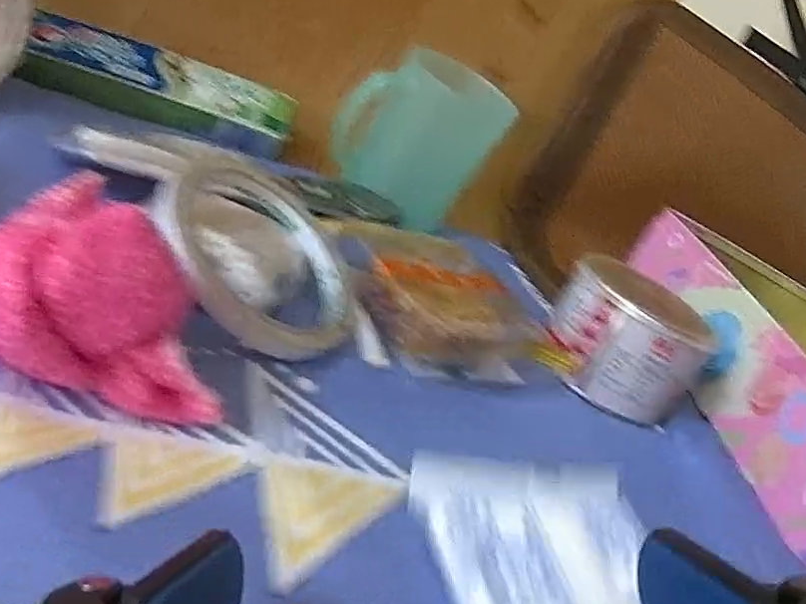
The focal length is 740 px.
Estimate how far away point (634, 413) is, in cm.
35.3
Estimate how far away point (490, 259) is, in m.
0.475
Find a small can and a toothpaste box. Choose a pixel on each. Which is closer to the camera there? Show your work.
Small can: pixel (632, 342), depth ≈ 34.2 cm
Toothpaste box: pixel (154, 78), depth ≈ 39.2 cm
Comparison: 34.2 < 39.2
Answer: small can
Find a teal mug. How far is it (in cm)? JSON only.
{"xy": [423, 133], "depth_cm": 42.9}
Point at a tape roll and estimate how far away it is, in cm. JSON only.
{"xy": [263, 262], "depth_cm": 26.3}
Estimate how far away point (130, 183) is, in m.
0.297
